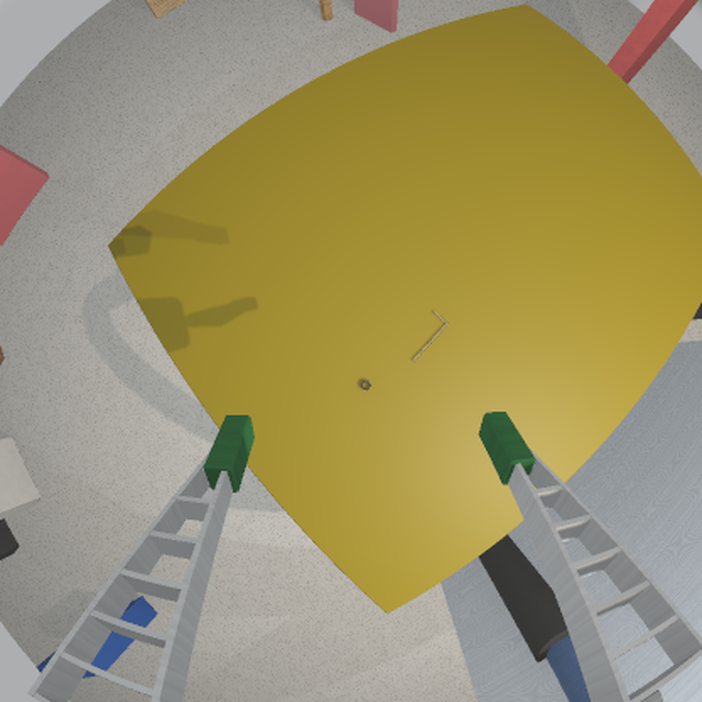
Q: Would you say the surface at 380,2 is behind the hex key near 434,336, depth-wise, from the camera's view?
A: yes
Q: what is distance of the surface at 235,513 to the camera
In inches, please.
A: 46.1 in
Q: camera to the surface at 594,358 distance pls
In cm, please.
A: 33.9 cm
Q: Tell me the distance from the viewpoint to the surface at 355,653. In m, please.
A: 1.115 m
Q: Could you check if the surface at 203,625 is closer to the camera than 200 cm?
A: yes
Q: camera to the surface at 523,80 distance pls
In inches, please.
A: 14.2 in
